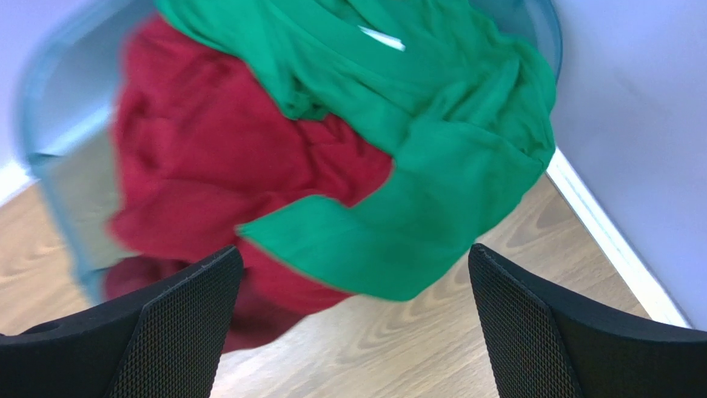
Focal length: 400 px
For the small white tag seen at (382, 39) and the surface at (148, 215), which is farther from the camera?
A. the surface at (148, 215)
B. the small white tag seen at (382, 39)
B.

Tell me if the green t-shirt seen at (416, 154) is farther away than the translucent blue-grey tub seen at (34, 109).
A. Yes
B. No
B.

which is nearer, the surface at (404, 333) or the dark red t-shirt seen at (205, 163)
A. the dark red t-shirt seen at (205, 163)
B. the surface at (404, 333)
A.

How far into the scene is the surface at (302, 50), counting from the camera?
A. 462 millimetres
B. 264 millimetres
B.

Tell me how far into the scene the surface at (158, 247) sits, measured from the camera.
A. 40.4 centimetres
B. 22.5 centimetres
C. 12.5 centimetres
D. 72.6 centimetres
B.

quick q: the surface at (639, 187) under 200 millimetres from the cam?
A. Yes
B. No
B.

